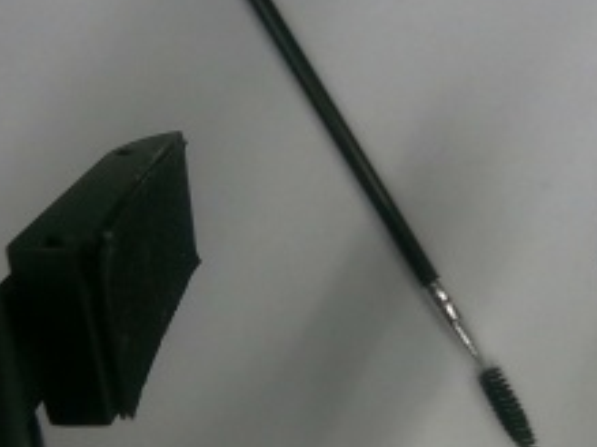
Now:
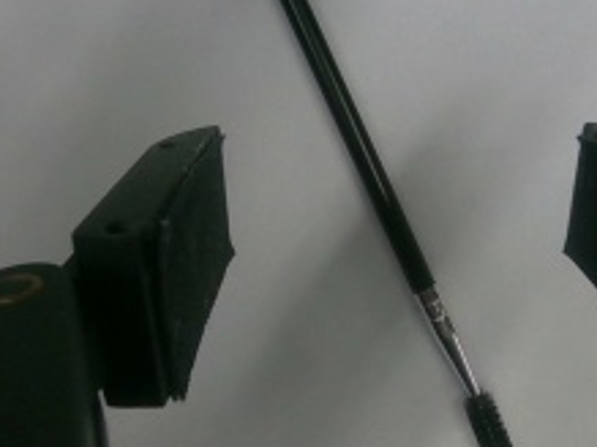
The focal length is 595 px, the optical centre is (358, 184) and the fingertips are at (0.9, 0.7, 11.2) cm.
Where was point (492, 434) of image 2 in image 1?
[505, 402]
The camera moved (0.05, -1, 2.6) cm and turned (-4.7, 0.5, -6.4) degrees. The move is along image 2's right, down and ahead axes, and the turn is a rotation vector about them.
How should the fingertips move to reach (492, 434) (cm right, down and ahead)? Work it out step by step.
Same point in image 1: (505, 402)
Lens distortion: small
With the camera's turn undone = (505, 402) rotated by (4.7, -0.5, 6.4) degrees = (474, 362)
Parallax in y = 362 − 434 = -72 px
Pixels from centre = 362 − 184 = 178 px
Depth = (focal length × move down − pixels from centre × move ahead) ÷ parallax = (595 × (-1) − 178 × 2.6) ÷ (-72) = (-595 − 462.8) ÷ (-72) = -1057.8 ÷ (-72) = 14.7 cm
Right of the camera = (x − centre x) × depth ÷ focal length = (492 − 358) × 14.7 ÷ 595 = 3.3 cm
Down from the camera = (y − centre y) × depth ÷ focal length = (434 − 184) × 14.7 ÷ 595 = 6.2 cm
Offset = (right, down, depth) − fingertips = (3.3, 6.2, 14.7) − (0.9, 0.7, 11.2) = (2.4, 5.5, 3.5) cm
If I closed now, would that point be between the fingertips? no
